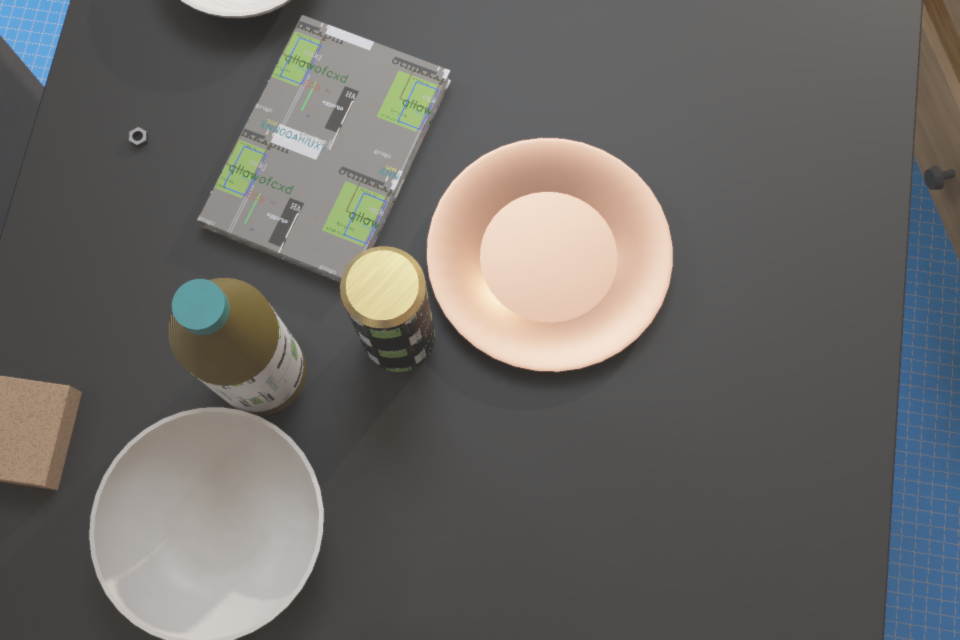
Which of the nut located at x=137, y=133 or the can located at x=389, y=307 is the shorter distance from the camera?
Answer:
the can
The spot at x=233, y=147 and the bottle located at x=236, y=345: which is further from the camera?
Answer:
the spot at x=233, y=147
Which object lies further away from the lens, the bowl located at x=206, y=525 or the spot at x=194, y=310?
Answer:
the bowl located at x=206, y=525
